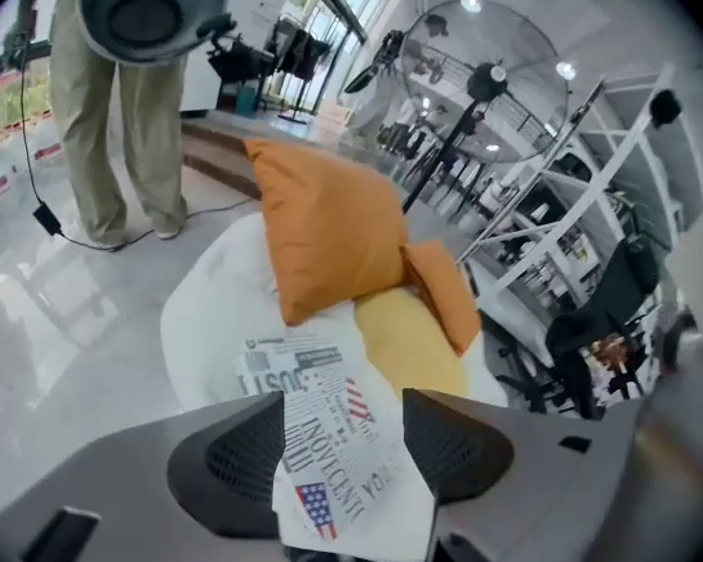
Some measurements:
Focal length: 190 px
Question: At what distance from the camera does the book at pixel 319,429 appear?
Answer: Looks like 8.5 in.

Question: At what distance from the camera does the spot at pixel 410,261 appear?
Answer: Looks like 20.9 in.

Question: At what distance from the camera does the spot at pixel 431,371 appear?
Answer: Looks like 16.4 in.

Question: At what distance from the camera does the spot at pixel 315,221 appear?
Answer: Looks like 13.7 in.

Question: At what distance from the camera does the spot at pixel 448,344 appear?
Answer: Looks like 19.3 in.

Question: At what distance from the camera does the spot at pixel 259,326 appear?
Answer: Looks like 11.6 in.

